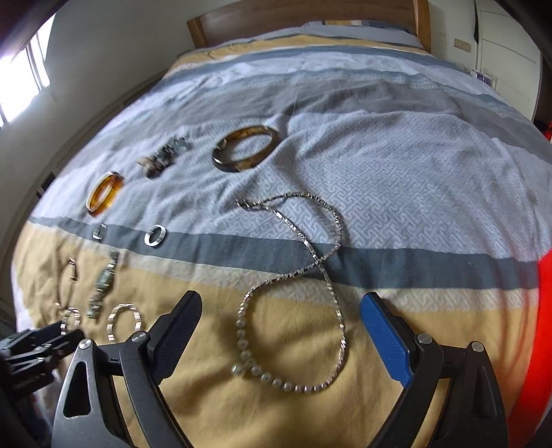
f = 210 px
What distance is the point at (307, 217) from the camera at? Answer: The camera is 13.9 cm from the point at (307, 217).
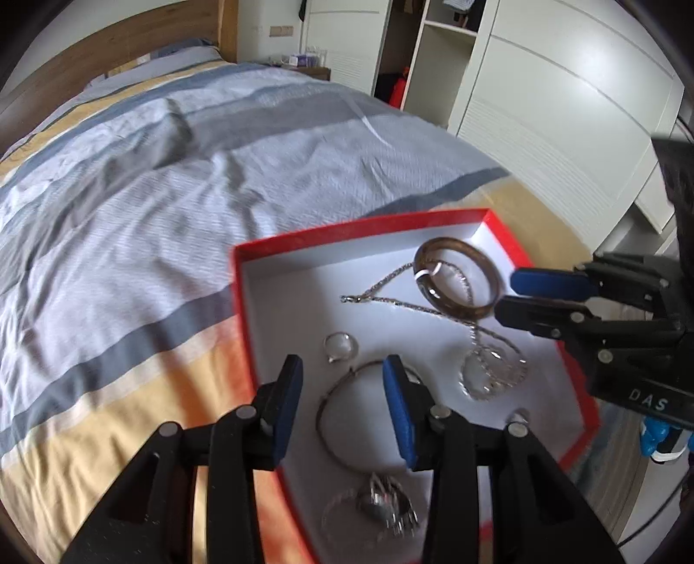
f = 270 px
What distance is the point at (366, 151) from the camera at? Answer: The camera is 28.1 cm from the point at (366, 151).
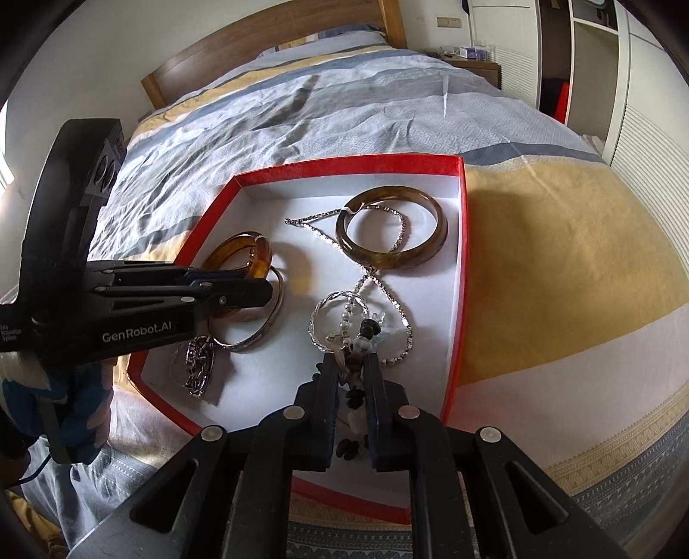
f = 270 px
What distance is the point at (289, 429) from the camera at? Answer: The camera is 6.8 cm from the point at (289, 429).
